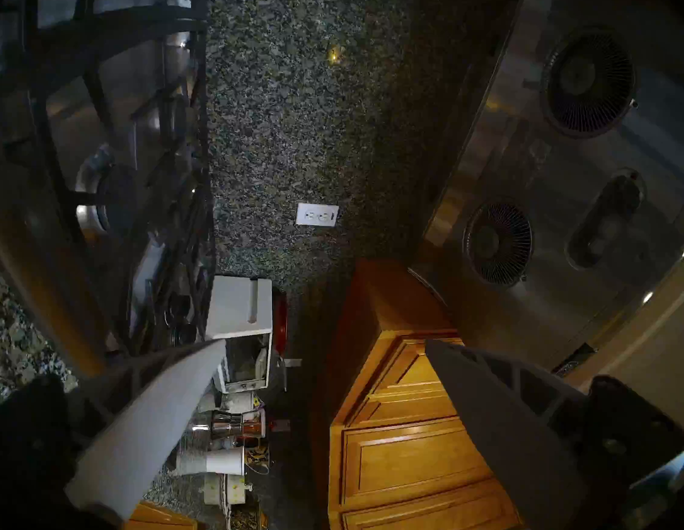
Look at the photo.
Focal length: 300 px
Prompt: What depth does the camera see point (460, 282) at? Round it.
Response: It's about 79 cm away.

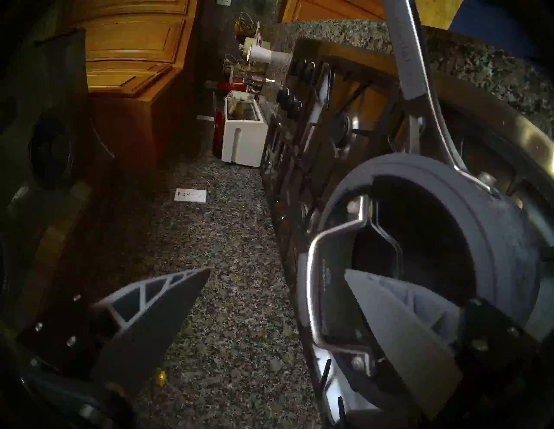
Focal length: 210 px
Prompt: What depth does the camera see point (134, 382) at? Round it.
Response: It's about 6 cm away.

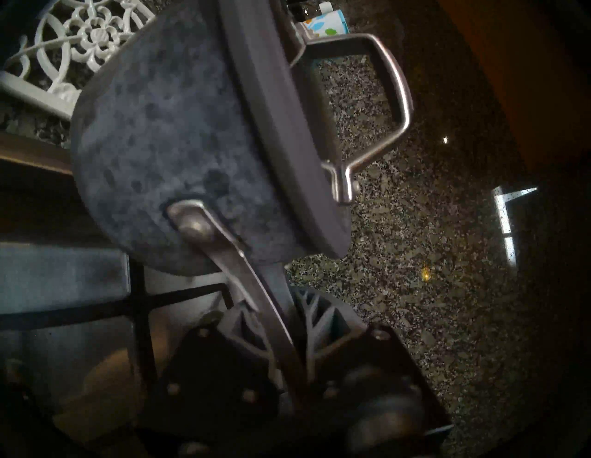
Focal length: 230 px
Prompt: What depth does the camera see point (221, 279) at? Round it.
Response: It's about 22 cm away.

